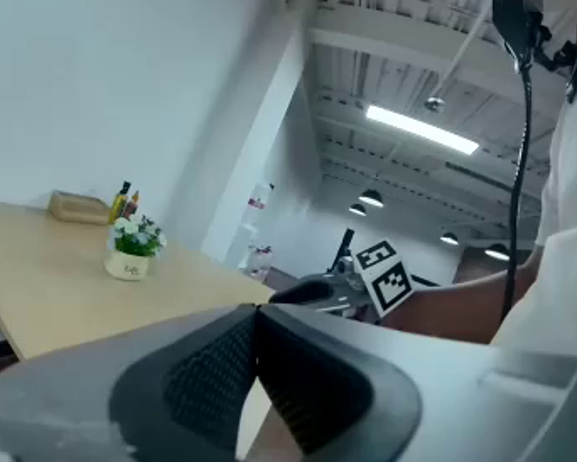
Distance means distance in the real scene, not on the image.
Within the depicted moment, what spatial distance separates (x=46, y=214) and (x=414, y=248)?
17.022 feet

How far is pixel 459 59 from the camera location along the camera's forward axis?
1.395 meters

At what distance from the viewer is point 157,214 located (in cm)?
139.1

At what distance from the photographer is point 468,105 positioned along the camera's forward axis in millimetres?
2339

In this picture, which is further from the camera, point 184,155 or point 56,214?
point 184,155

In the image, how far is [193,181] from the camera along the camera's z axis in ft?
5.153

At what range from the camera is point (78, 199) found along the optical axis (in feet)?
2.565

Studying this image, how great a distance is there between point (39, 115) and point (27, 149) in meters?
0.123

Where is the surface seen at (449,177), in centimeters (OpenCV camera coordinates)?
(270.3, -77.0, 394.6)

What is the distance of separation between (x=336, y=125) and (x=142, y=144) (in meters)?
3.470

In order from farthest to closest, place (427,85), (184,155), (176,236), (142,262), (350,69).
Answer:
(350,69) > (427,85) > (176,236) > (184,155) > (142,262)

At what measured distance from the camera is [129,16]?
621mm

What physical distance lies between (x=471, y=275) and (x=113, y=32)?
572.4 cm

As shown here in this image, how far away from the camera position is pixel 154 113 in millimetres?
1014

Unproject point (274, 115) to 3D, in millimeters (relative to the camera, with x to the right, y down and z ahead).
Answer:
(-91, -854, 1761)

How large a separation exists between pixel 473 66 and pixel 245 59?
5.644 ft

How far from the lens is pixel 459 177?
3.787 metres

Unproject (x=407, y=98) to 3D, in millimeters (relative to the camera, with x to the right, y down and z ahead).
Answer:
(1494, -1520, 2725)

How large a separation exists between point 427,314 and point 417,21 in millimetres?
2263

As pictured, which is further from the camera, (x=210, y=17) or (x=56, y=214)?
(x=210, y=17)

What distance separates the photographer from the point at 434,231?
184.18 inches

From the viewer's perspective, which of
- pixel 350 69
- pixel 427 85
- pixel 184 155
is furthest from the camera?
pixel 350 69

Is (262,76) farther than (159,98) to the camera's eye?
Yes
